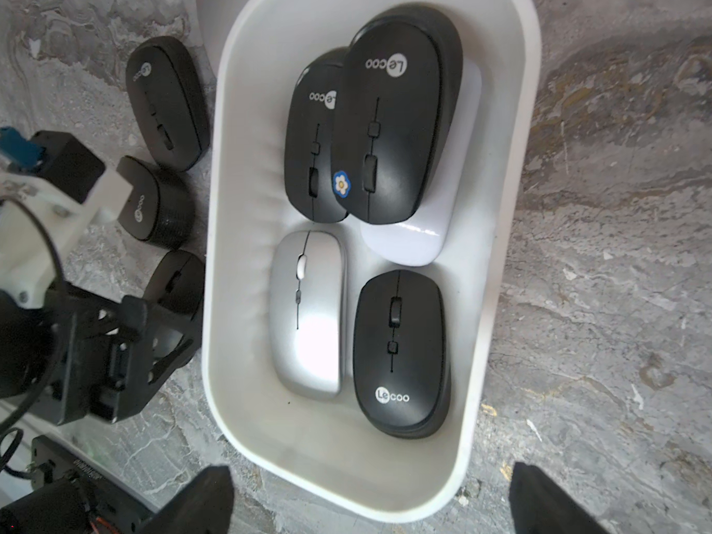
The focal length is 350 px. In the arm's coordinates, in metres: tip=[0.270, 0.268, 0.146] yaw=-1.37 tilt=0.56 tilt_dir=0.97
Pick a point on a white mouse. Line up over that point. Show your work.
White mouse: pixel (434, 236)
Going straight down, the gripper lands at: (460, 358)
Error right in the image ≈ -0.013 m
Error up in the image ≈ 0.069 m
Image right, in the arm's axes = (cos(yaw), sin(yaw)) = (cos(-1.37), sin(-1.37)) = (0.199, -0.980)
Image up, in the arm's axes = (-sin(yaw), cos(yaw)) = (0.980, 0.199)
Move = error right × image right + error up × image up = -0.013 × (0.199, -0.980) + 0.069 × (0.980, 0.199) = (0.065, 0.026) m
New position = tip + move = (0.270, 0.268) + (0.065, 0.026) = (0.335, 0.294) m
Distance to move = √(0.065² + 0.026²) = 0.070 m
Already lined up (within 0.02 m)? 0.070 ≥ 0.02, so no
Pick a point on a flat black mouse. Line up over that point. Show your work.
Flat black mouse: pixel (400, 357)
Going straight down, the gripper lands at: (460, 358)
Error right in the image ≈ -0.030 m
Error up in the image ≈ 0.004 m
Image right, in the arm's axes = (cos(yaw), sin(yaw)) = (cos(-1.37), sin(-1.37)) = (0.199, -0.980)
Image up, in the arm's axes = (-sin(yaw), cos(yaw)) = (0.980, 0.199)
Move = error right × image right + error up × image up = -0.030 × (0.199, -0.980) + 0.004 × (0.980, 0.199) = (-0.002, 0.030) m
New position = tip + move = (0.270, 0.268) + (-0.002, 0.030) = (0.268, 0.298) m
Distance to move = √((-0.002)² + 0.030²) = 0.030 m
Already lined up (within 0.02 m)? 0.030 ≥ 0.02, so no
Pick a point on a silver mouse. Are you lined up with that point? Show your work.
Silver mouse: pixel (307, 311)
Going straight down, the gripper lands at: (460, 358)
Error right in the image ≈ -0.094 m
Error up in the image ≈ 0.024 m
Image right, in the arm's axes = (cos(yaw), sin(yaw)) = (cos(-1.37), sin(-1.37)) = (0.199, -0.980)
Image up, in the arm's axes = (-sin(yaw), cos(yaw)) = (0.980, 0.199)
Move = error right × image right + error up × image up = -0.094 × (0.199, -0.980) + 0.024 × (0.980, 0.199) = (0.005, 0.097) m
New position = tip + move = (0.270, 0.268) + (0.005, 0.097) = (0.275, 0.365) m
Distance to move = √(0.005² + 0.097²) = 0.097 m
Lined up (within 0.02 m)? 0.097 ≥ 0.02, so no
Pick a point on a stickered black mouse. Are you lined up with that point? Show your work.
Stickered black mouse: pixel (397, 119)
Going straight down, the gripper lands at: (460, 358)
Error right in the image ≈ -0.023 m
Error up in the image ≈ 0.118 m
Image right, in the arm's axes = (cos(yaw), sin(yaw)) = (cos(-1.37), sin(-1.37)) = (0.199, -0.980)
Image up, in the arm's axes = (-sin(yaw), cos(yaw)) = (0.980, 0.199)
Move = error right × image right + error up × image up = -0.023 × (0.199, -0.980) + 0.118 × (0.980, 0.199) = (0.111, 0.046) m
New position = tip + move = (0.270, 0.268) + (0.111, 0.046) = (0.381, 0.314) m
Distance to move = √(0.111² + 0.046²) = 0.120 m
Lined up (within 0.02 m)? 0.120 ≥ 0.02, so no
